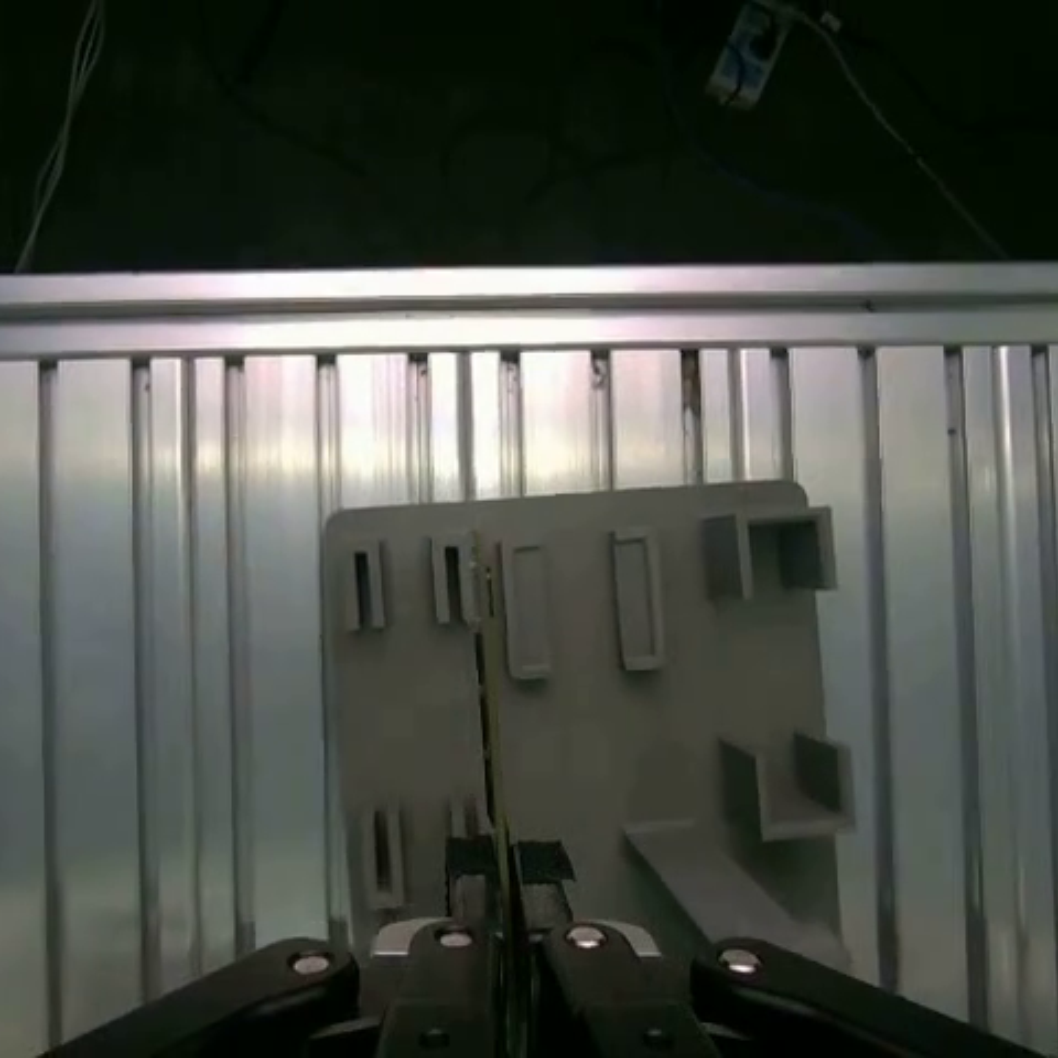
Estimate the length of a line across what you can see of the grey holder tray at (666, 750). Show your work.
Actual span ≈ 20.6 cm
Edge pixels: (338, 753), (822, 720)
Apparent span = √((822 − 338)² + (753 − 720)²) = 485 px
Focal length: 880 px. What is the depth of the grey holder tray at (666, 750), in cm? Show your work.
Distance = focal length × actual span / apparent span = 880 × 20.6 / 485 = 37.4 cm
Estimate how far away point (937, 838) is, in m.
0.38
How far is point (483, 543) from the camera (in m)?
0.36
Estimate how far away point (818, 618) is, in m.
0.38
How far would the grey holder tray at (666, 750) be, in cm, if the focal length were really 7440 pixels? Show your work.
Distance = focal length × actual span / apparent span = 7440 × 20.6 / 485 = 316.0 cm
